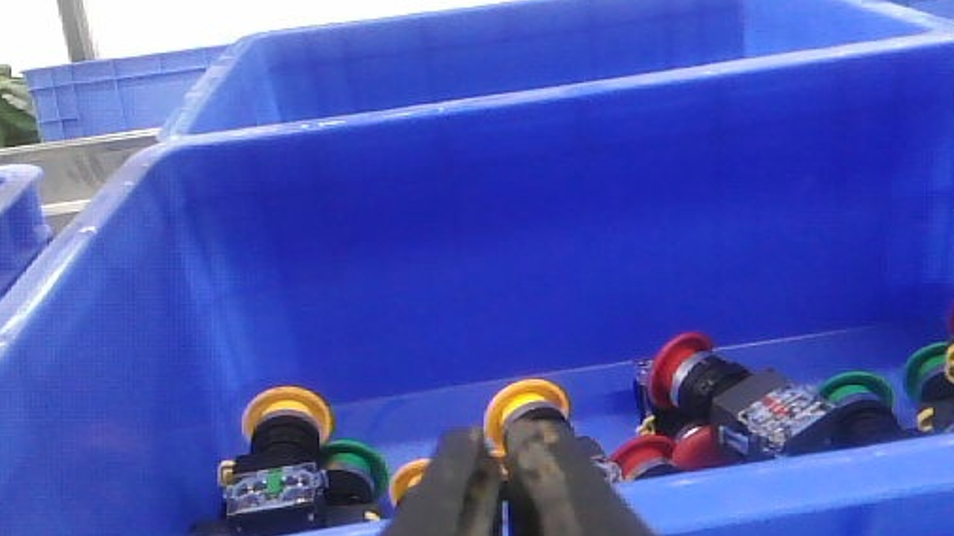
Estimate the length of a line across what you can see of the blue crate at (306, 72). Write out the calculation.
True size ≈ 43.0 cm
Opposite edges: (193, 88), (873, 0)
Size in the image = √((873 - 193)² + (88 - 0)²) = 686 px
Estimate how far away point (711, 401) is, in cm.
40.4
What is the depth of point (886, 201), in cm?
49.5
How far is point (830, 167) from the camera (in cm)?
48.3
